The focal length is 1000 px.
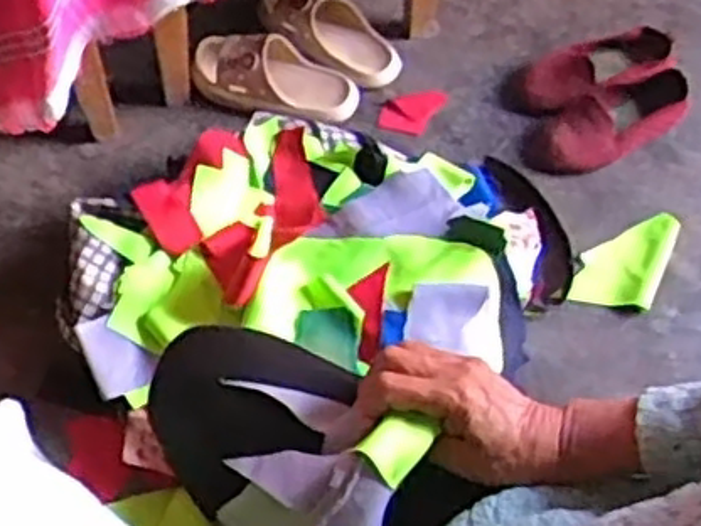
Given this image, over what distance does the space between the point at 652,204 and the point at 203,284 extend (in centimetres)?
56.0

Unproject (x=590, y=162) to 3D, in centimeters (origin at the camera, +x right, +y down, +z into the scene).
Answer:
(30.4, -12.7, 126.5)

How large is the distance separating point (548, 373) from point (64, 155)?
63.7 cm

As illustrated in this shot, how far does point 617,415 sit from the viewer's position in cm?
57.4

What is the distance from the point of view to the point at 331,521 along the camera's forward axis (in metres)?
0.559

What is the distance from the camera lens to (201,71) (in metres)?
1.283

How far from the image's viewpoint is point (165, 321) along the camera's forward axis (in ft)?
3.405

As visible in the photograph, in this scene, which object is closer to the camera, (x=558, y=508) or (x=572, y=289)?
(x=558, y=508)

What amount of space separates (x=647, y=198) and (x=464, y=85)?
0.910ft

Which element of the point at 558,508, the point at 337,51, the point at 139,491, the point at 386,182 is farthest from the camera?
the point at 337,51

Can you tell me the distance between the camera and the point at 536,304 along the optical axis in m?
1.117

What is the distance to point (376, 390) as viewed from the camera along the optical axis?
57.6 centimetres

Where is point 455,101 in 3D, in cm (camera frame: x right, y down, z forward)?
(13.7, -20.9, 129.6)

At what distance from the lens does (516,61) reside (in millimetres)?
1341

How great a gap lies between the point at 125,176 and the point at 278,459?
724 millimetres

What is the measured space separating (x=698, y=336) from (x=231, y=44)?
65.7 cm

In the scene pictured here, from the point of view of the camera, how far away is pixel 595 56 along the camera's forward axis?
1309 millimetres

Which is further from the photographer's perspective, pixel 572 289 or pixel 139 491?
pixel 572 289

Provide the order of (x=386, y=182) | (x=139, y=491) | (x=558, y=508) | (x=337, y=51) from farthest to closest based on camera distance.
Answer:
(x=337, y=51), (x=386, y=182), (x=139, y=491), (x=558, y=508)

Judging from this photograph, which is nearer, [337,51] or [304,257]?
[304,257]

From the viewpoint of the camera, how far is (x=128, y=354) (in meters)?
1.030

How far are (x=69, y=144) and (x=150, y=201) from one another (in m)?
0.223

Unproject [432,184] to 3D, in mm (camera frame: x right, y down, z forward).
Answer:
(93, -89, 1131)
